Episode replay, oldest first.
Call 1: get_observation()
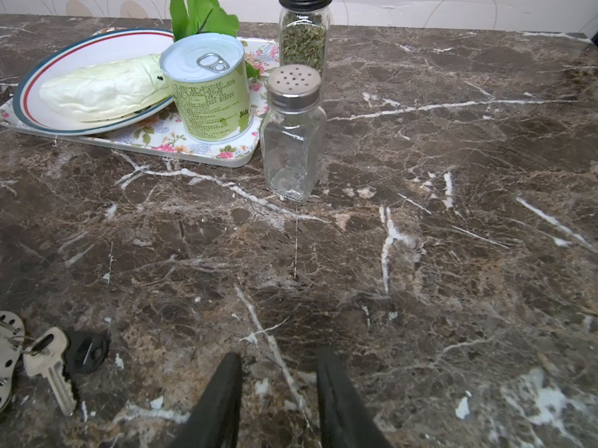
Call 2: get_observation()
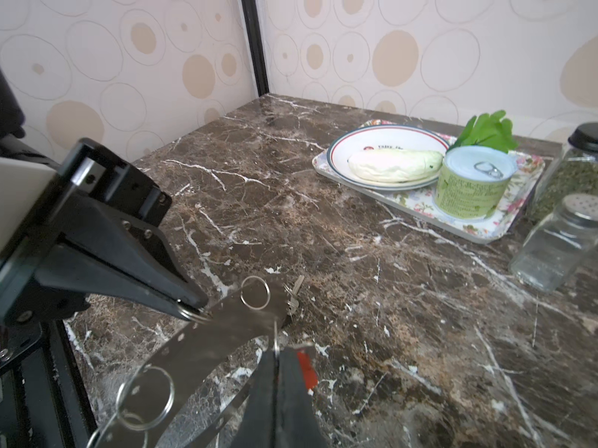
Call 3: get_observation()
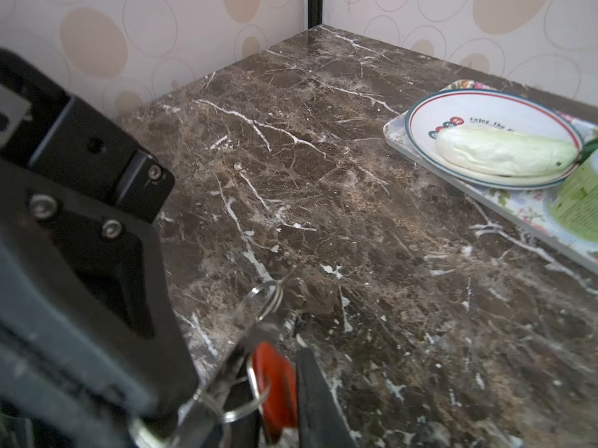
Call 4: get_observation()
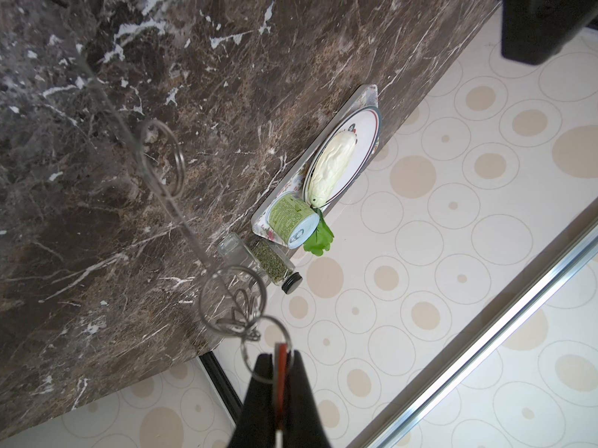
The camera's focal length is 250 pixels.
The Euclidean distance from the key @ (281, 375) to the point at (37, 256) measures 10.1 inches.
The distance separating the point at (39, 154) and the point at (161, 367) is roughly 20.9 inches.
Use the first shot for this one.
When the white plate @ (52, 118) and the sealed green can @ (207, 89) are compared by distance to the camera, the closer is the sealed green can.
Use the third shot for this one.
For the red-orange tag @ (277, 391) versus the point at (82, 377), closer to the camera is the point at (82, 377).
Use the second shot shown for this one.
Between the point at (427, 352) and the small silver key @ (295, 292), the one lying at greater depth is the small silver key @ (295, 292).
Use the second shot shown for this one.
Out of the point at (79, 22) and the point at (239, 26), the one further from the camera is the point at (239, 26).
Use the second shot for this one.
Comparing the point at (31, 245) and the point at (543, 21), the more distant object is the point at (543, 21).
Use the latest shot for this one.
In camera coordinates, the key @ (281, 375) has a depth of 3.0 inches.
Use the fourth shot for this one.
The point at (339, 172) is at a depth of 16.7 inches.
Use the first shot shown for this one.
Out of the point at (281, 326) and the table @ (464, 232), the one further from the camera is the table @ (464, 232).
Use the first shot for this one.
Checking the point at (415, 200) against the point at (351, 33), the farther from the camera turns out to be the point at (351, 33).
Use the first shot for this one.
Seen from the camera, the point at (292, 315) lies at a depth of 6.7 inches.
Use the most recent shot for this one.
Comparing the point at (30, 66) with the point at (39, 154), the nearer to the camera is the point at (30, 66).
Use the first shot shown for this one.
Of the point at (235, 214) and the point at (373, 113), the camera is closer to the point at (235, 214).
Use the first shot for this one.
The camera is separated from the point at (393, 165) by 9.5 inches.
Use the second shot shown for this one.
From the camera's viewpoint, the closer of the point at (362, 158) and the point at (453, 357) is the point at (453, 357).
